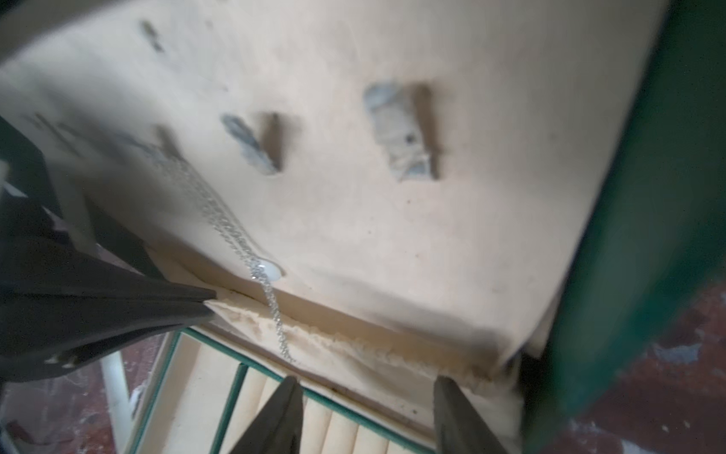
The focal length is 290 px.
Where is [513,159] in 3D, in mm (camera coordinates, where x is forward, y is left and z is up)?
(49, -26, 11)

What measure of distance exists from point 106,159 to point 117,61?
0.068 m

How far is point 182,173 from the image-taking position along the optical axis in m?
0.102

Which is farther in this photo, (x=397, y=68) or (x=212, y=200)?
(x=212, y=200)

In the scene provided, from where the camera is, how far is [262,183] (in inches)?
3.30

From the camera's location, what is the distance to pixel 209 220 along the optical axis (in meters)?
0.124

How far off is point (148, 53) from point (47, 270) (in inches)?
4.27

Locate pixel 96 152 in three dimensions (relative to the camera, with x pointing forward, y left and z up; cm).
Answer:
(11.8, 10.8, 2.8)

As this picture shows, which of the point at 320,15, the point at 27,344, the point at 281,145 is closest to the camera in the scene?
the point at 320,15

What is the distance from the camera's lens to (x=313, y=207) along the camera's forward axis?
8.2 centimetres

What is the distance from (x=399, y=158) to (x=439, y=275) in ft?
0.124

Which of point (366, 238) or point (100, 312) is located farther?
point (100, 312)

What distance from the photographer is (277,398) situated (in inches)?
3.18

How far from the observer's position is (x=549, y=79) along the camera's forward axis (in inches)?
1.57

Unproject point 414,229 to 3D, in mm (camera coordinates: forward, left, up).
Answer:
(71, -13, 0)

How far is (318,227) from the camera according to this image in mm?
88

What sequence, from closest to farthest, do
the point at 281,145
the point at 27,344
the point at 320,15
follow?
1. the point at 320,15
2. the point at 281,145
3. the point at 27,344

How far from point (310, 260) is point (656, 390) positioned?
0.185 m

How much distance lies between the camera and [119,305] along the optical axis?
13.0cm

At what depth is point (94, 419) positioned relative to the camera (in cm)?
30.4

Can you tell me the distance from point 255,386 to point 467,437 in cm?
15.5

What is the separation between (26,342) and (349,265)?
4.76 inches

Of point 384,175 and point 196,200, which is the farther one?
point 196,200
